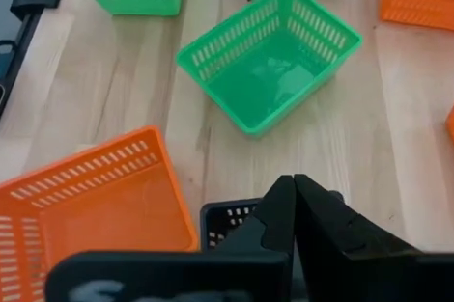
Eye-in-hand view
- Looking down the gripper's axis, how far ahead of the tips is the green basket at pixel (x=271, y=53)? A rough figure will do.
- About 0.27 m, forward only.
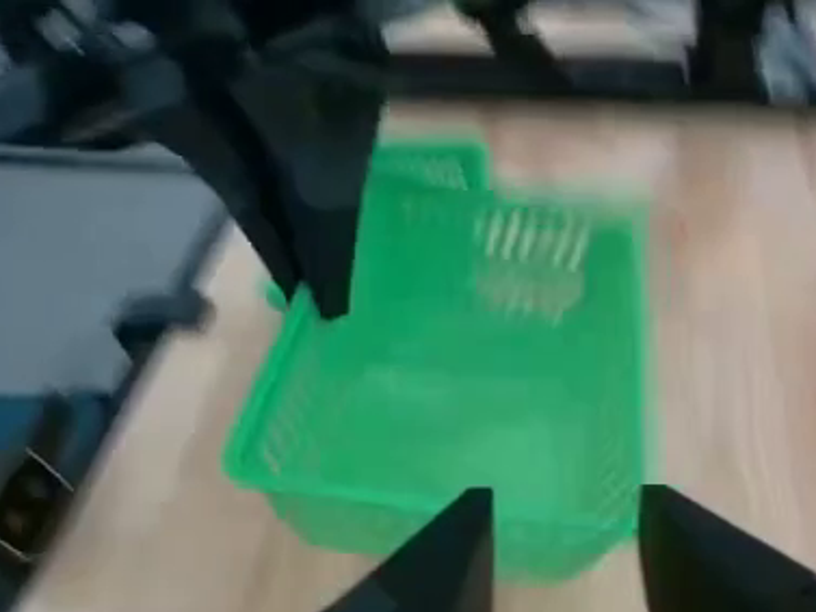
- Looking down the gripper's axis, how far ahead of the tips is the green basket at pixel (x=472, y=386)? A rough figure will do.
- About 0.16 m, forward only.
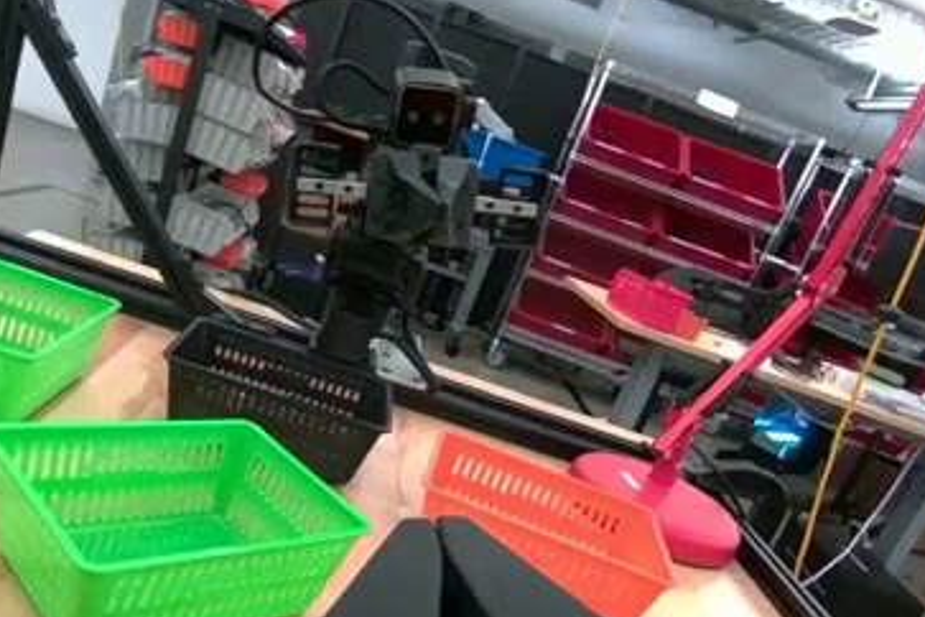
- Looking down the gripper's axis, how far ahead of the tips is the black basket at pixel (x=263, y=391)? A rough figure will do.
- About 0.40 m, forward only.
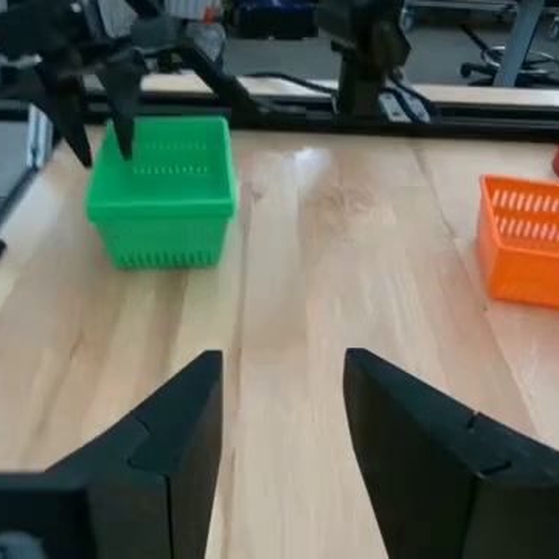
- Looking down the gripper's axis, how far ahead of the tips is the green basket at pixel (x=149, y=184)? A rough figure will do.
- About 0.40 m, forward only.
